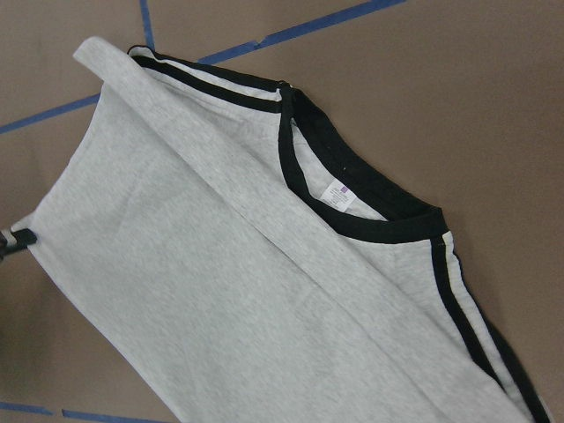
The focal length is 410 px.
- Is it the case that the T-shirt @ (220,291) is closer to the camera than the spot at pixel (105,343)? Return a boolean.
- true
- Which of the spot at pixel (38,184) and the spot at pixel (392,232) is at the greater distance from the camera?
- the spot at pixel (38,184)
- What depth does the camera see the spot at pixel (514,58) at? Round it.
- 0.31 metres
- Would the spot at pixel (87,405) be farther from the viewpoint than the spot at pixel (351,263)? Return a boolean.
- true
